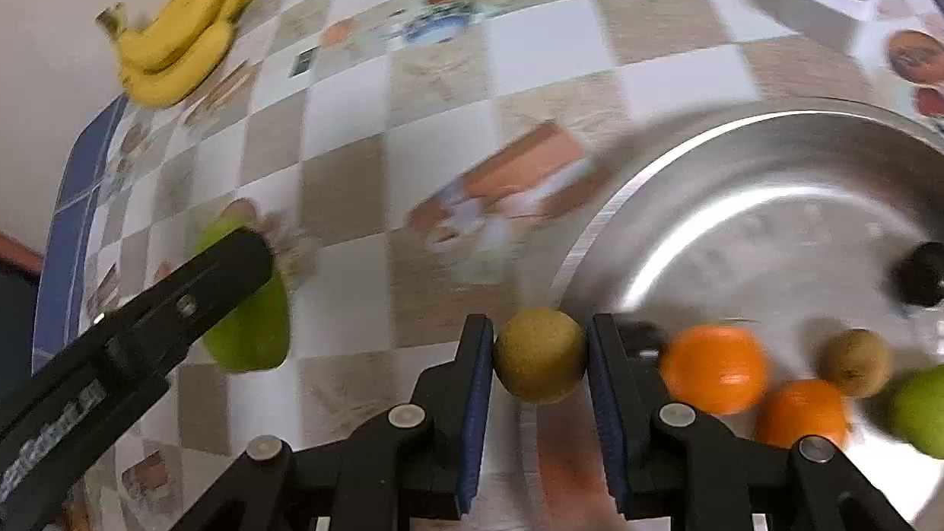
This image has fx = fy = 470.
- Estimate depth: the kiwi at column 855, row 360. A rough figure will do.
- About 131 mm.
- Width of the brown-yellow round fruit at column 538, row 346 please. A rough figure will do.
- About 24 mm.
